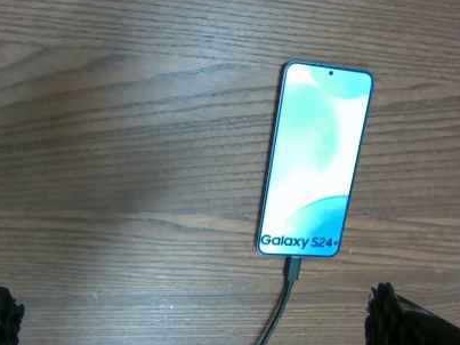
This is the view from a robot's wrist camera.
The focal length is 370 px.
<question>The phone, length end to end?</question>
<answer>It measures roughly 0.156 m.</answer>
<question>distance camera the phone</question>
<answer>Roughly 0.290 m from the viewpoint.</answer>
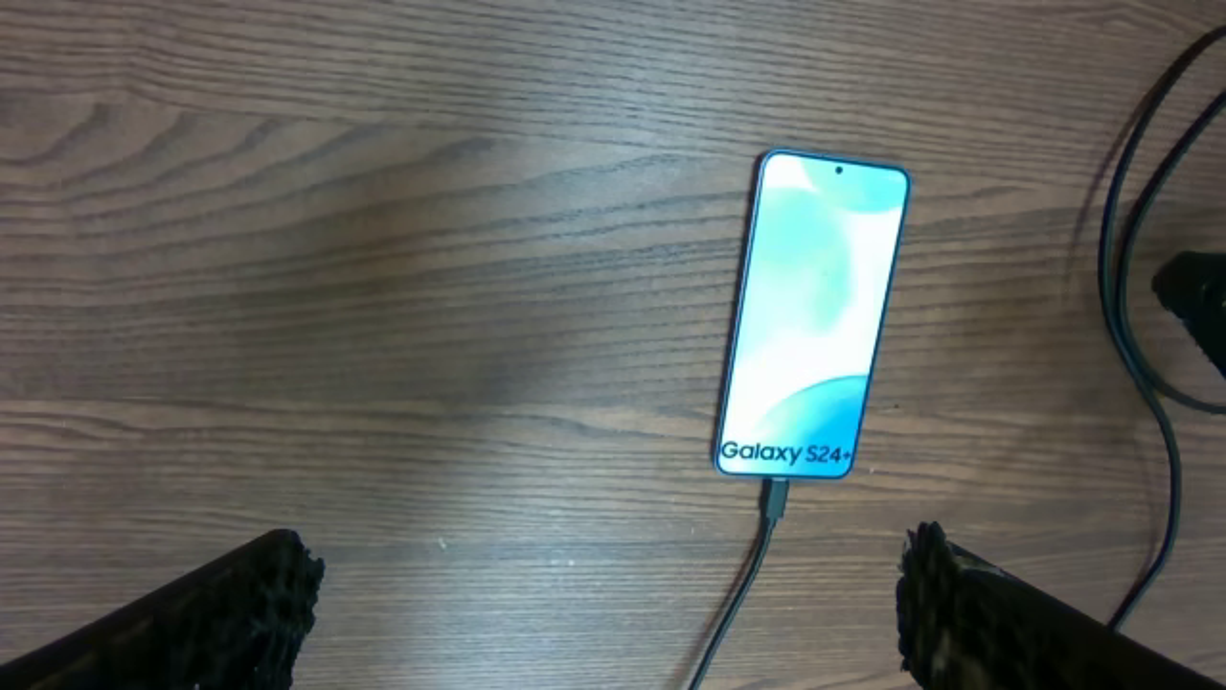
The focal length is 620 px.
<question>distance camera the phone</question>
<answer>Roughly 0.289 m from the viewpoint.</answer>
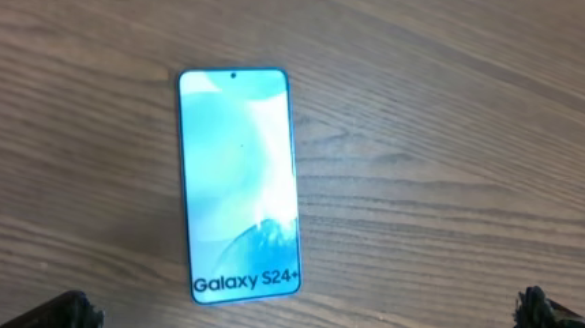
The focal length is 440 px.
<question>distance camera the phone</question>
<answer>Roughly 0.300 m from the viewpoint.</answer>
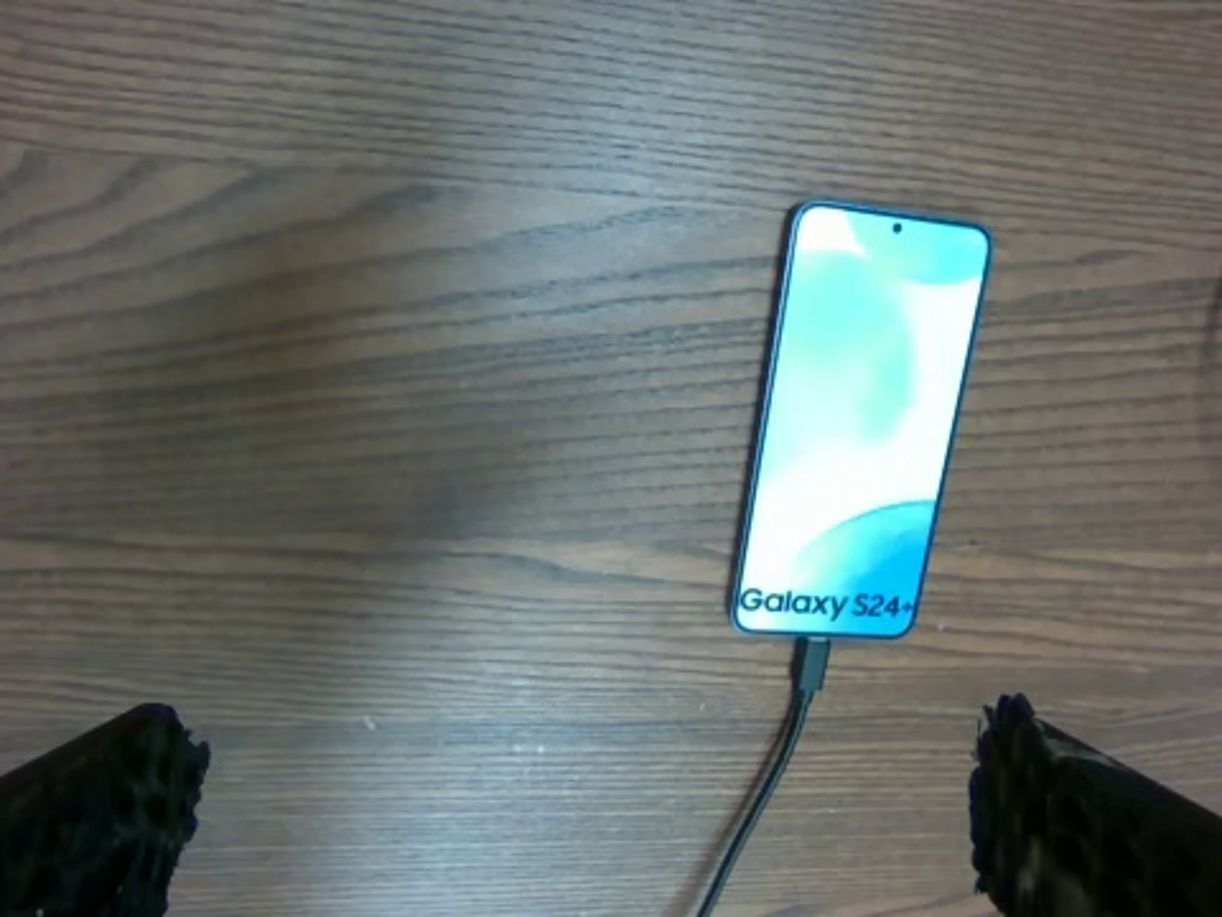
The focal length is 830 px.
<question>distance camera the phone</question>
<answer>Roughly 0.294 m from the viewpoint.</answer>
